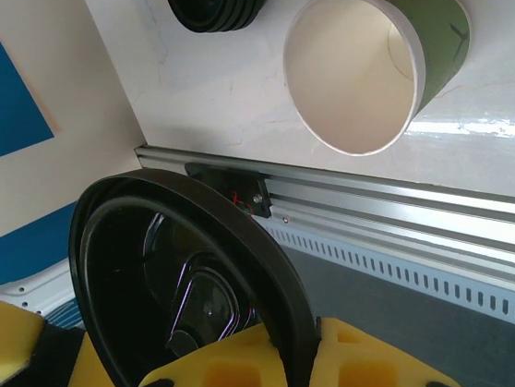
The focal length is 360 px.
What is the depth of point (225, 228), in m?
0.07
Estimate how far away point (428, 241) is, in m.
0.35
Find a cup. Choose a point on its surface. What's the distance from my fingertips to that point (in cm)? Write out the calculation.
Where the fingertips would meet: at (298, 337), depth ≈ 9.4 cm
Cup: at (367, 57), depth ≈ 26.7 cm
Forward = object depth − fingertip depth = 26.7 − 9.4 = 17.3 cm
Right of the fingertips ≈ 5.4 cm
Down from the fingertips ≈ -14.5 cm
Total distance = √(forward² + right² + down²) = √(17.3² + 5.4² + (-14.5)²) = 23.2 cm
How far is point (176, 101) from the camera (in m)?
0.55
